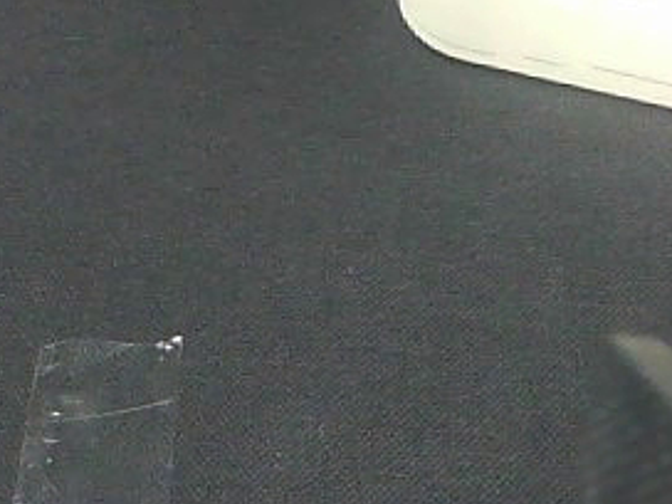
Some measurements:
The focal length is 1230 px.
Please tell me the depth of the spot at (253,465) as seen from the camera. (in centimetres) 36 centimetres.
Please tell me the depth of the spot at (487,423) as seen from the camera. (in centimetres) 38 centimetres.
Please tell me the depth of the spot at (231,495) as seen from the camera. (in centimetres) 36 centimetres.
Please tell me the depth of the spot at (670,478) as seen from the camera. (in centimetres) 10 centimetres.
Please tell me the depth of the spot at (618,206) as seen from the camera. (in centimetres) 42 centimetres.
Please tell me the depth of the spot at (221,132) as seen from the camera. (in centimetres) 43 centimetres.
